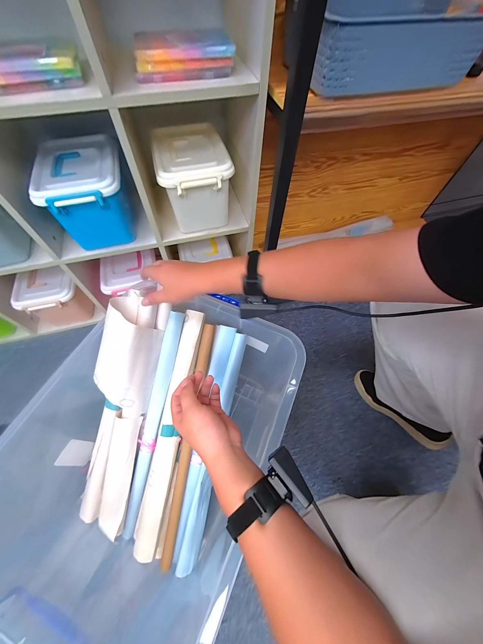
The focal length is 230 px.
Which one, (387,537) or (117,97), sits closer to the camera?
(387,537)

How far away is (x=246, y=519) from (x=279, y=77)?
80.9 centimetres

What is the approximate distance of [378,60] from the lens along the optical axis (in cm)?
43.6

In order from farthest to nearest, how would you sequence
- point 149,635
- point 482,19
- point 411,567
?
point 149,635
point 482,19
point 411,567

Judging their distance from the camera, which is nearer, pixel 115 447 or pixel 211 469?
pixel 211 469

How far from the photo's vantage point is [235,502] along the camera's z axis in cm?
26.5

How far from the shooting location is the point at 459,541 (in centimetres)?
28.1

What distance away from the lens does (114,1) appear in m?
0.60

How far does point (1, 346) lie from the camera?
35.53 inches

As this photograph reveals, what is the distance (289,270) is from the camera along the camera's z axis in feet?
1.22

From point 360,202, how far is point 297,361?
35.94 inches

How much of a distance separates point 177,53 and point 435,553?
34.55 inches

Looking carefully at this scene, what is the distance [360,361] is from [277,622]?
0.81m

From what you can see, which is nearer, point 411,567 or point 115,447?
point 411,567

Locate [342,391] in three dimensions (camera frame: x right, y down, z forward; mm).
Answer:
(368, 260, 827)

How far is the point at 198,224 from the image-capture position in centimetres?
72.0

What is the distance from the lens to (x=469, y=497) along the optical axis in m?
0.34

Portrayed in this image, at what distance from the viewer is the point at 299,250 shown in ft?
1.22

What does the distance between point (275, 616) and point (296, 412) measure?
2.004ft

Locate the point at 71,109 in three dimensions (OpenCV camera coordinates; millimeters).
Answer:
(-311, -386, 429)

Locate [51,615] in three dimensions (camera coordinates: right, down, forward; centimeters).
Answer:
(-30.8, 47.6, 35.0)

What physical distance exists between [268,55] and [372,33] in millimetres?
174

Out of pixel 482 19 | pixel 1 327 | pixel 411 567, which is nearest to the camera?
pixel 411 567
